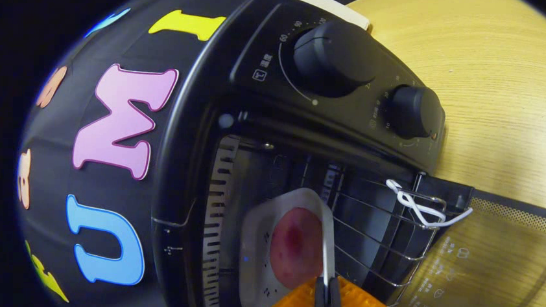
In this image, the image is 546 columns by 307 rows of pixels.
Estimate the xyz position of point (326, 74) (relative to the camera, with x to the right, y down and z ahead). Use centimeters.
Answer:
(1.8, -3.6, 7.5)

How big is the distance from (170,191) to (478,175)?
0.691 feet

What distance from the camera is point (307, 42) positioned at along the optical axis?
74mm

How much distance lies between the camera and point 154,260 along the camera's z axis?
0.07 m

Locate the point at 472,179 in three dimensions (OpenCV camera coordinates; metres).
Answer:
(0.165, 0.016, 0.120)

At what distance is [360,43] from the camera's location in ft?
0.25

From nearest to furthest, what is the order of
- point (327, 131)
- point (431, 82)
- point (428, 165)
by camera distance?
point (327, 131) < point (428, 165) < point (431, 82)

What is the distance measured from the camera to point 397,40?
0.24 m

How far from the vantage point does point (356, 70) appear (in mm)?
76

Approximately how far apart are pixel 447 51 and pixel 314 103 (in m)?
0.23

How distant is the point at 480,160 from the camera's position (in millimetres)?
116

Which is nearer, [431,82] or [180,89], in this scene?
[180,89]

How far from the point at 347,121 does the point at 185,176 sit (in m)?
0.07

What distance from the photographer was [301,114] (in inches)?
3.45

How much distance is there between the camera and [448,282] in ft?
0.33

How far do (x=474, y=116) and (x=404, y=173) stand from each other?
4.26 inches

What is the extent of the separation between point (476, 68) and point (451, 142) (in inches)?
4.21

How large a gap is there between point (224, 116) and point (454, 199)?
14.6 centimetres

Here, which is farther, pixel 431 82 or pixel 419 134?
pixel 431 82

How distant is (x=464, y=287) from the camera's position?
0.08m

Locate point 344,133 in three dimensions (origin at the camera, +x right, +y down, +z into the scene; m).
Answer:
(0.033, -0.012, 0.098)

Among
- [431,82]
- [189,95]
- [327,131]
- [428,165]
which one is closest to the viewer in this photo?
[189,95]
